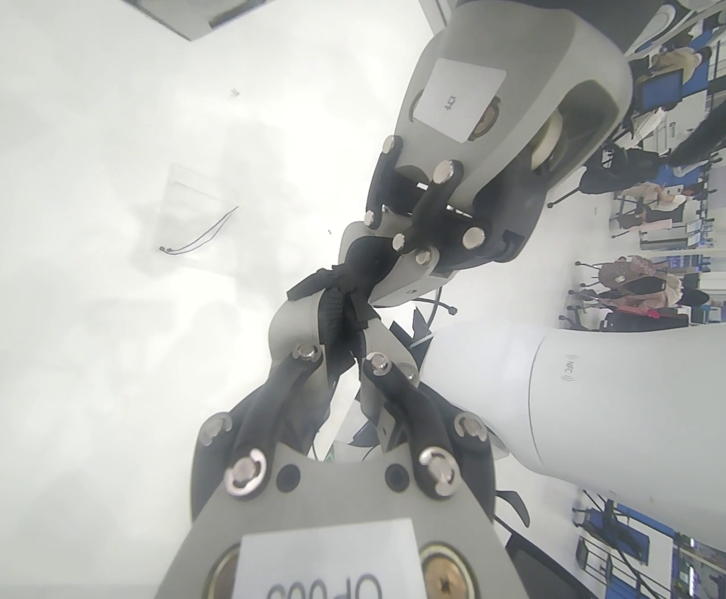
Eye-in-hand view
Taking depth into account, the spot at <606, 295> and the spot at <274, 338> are 4.51 m apart.
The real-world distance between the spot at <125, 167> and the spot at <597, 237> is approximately 5.66 m.
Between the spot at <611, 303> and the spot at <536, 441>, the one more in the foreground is the spot at <536, 441>.
